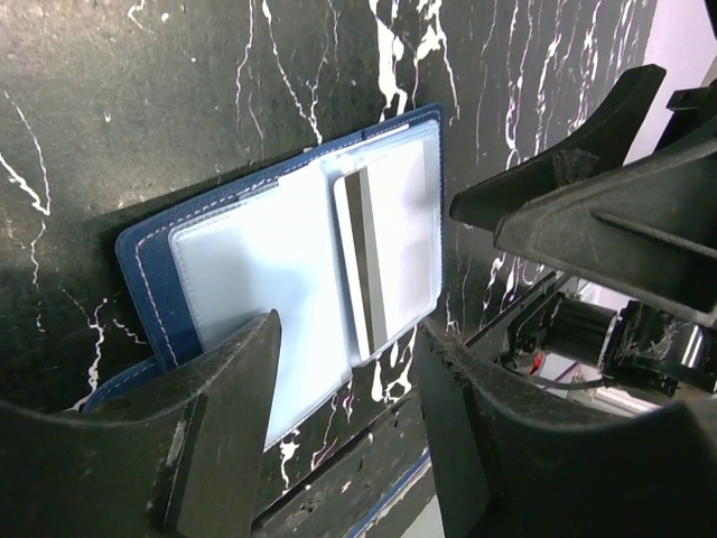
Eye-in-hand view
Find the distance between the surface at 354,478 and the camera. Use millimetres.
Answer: Somewhere near 249 millimetres.
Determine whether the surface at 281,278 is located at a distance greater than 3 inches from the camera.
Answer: yes
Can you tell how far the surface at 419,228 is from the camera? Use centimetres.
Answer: 20.4 centimetres.
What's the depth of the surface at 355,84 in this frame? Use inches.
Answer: 6.5 inches, roughly.
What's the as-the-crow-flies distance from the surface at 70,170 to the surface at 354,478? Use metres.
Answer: approx 0.215 metres
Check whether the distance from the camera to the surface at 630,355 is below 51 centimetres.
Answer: yes
